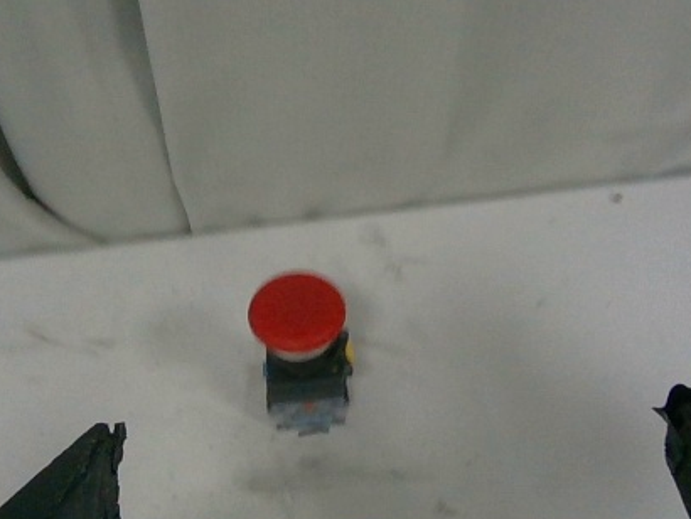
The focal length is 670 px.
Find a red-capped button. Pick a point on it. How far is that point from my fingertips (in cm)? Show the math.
Where the fingertips would meet: pixel (366, 426), depth ≈ 10.0 cm
Red-capped button: pixel (299, 310), depth ≈ 26.2 cm
Forward = object depth − fingertip depth = 26.2 − 10.0 = 16.2 cm
Right of the fingertips ≈ -1.3 cm
Down from the fingertips ≈ -0.9 cm
Total distance = √(forward² + right² + down²) = √(16.2² + (-1.3)² + (-0.9)²) = 16.3 cm
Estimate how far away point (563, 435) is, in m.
0.30
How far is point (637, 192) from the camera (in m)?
0.40
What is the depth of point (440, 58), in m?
0.29
